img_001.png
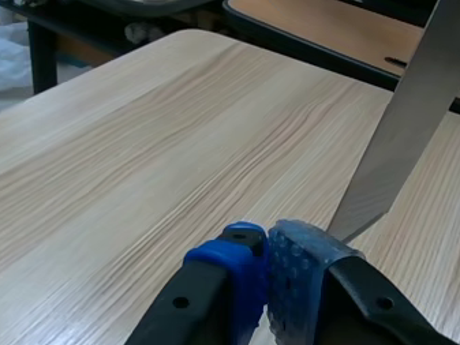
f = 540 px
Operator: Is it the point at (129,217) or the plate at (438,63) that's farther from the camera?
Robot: the point at (129,217)
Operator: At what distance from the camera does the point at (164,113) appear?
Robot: 52.1 centimeters
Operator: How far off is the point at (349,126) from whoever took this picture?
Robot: 54.8 centimeters
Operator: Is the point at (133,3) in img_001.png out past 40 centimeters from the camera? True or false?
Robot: true
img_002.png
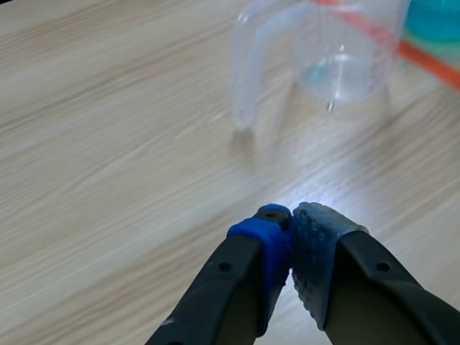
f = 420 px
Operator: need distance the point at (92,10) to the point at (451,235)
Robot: 41.5 centimeters
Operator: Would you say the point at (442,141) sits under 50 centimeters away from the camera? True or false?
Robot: true
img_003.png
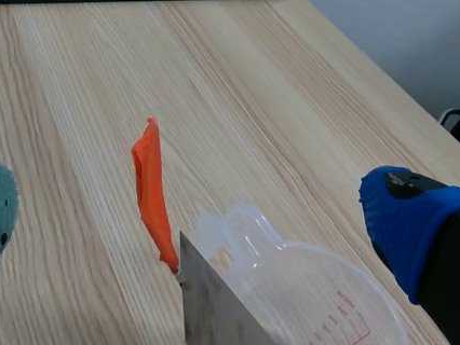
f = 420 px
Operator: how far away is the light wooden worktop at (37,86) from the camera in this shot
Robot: 37.3 centimeters
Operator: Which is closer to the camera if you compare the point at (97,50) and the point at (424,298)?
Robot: the point at (424,298)
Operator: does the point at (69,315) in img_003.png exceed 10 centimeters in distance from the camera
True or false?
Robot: true
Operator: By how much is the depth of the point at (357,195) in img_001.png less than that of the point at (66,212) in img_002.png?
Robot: 14.1 centimeters
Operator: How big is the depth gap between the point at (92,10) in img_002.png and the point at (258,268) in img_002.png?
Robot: 36.8 centimeters
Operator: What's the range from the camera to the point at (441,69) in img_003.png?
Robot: 78.1 centimeters
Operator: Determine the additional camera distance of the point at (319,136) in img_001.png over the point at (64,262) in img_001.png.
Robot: 17.8 centimeters
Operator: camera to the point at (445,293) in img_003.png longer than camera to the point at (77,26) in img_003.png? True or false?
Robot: false
